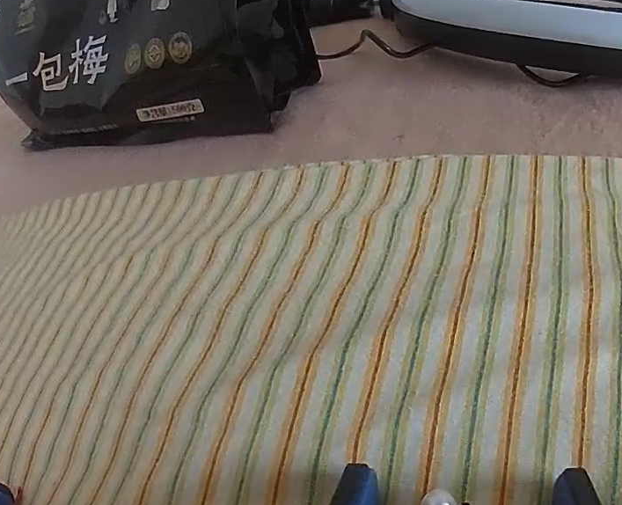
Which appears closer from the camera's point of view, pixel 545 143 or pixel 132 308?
pixel 132 308

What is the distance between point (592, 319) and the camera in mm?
135

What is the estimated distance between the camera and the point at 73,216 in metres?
0.26

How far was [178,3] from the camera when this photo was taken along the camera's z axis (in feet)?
0.83

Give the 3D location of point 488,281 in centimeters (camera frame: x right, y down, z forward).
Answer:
(5.3, 0.8, 15.6)

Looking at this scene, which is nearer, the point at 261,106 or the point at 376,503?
the point at 376,503

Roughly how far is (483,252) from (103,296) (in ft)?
0.47

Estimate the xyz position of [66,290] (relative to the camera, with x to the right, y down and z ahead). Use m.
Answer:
(-0.105, 0.012, 0.214)

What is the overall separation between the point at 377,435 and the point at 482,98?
7.36 inches

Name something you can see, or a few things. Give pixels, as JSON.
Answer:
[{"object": "ring light", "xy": [577, 18]}]

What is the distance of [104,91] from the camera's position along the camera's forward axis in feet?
0.99

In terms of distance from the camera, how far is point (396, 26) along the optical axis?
1.084ft

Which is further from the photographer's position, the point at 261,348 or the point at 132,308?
the point at 132,308

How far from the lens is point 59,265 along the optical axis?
0.756 ft

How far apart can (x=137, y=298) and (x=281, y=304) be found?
60mm

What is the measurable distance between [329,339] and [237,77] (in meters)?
0.16

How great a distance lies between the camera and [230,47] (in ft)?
0.82

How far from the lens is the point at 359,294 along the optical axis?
165 millimetres
